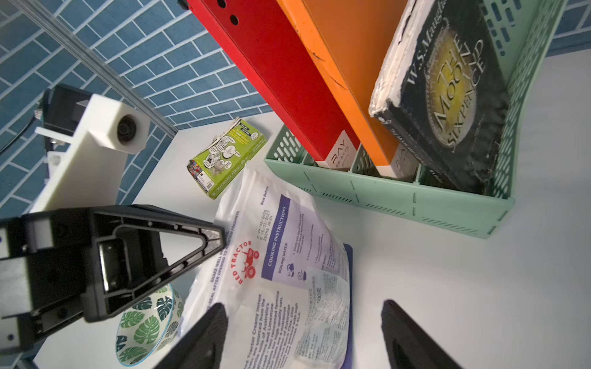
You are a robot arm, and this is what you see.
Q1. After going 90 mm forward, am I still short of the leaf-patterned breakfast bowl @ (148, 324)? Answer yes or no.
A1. yes

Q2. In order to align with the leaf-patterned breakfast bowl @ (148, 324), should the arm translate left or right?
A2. left

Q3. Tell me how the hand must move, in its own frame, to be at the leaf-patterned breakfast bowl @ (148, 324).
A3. 282 mm to the left, then 292 mm down, then 177 mm forward

